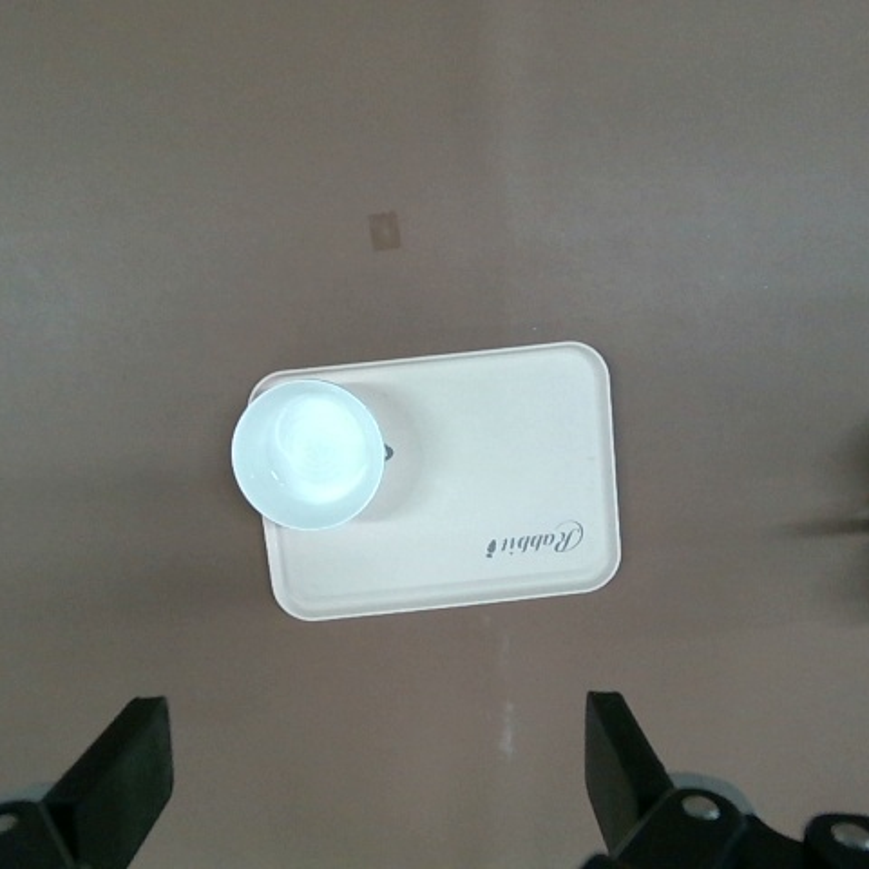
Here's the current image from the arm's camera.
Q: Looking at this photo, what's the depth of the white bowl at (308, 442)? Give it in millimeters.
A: about 589 millimetres
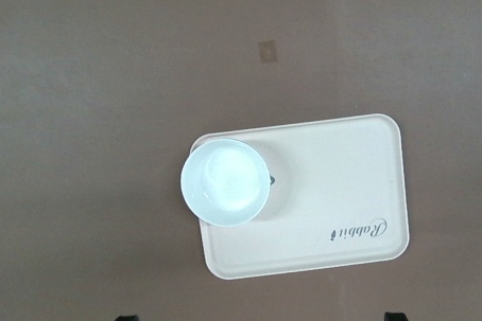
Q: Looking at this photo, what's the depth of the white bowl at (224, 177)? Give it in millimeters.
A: about 591 millimetres
